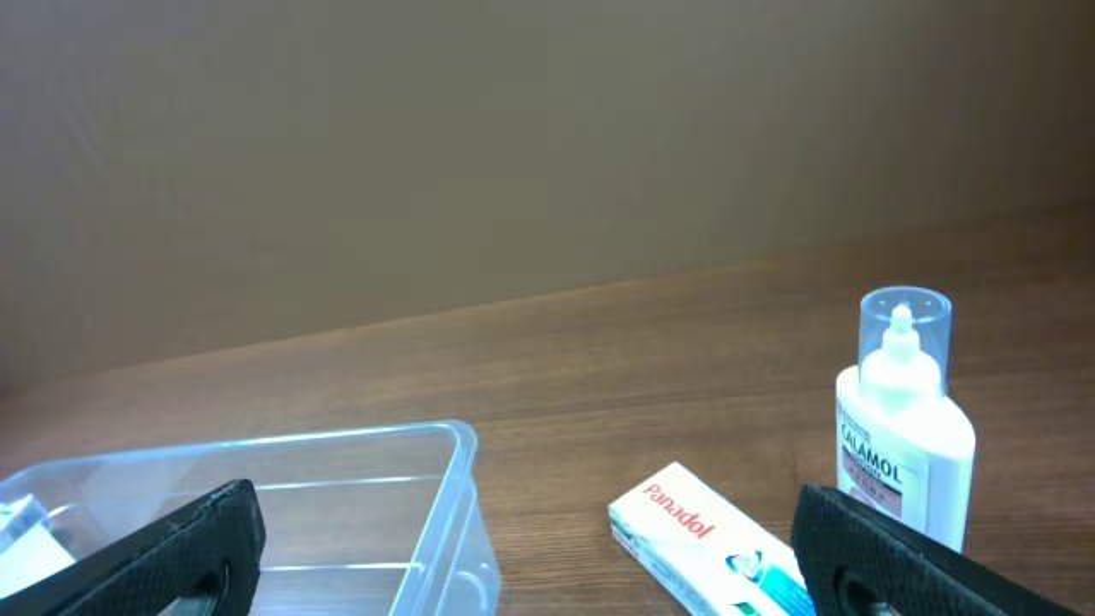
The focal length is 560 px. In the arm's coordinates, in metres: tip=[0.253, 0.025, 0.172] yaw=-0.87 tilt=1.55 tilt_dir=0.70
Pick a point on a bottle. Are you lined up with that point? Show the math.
Bottle: at (907, 438)
Going straight down, the gripper lands: below the picture
Error right in the picture ≈ 0.121 m
Error up in the picture ≈ 0.099 m
Picture right, in the arm's axes = (cos(yaw), sin(yaw)) = (cos(-0.87), sin(-0.87)) = (0.645, -0.764)
Picture up, in the arm's axes = (-sin(yaw), cos(yaw)) = (0.764, 0.645)
Move = error right · picture right + error up · picture up = 0.121 · (0.645, -0.764) + 0.099 · (0.764, 0.645) = (0.154, -0.029) m
Goal = tip + move = (0.253, 0.025) + (0.154, -0.029) = (0.407, -0.004) m
Length of the move = √(0.154² + (-0.029)²) = 0.157 m
Lined up (within 0.02 m)? 0.157 ≥ 0.02, so no
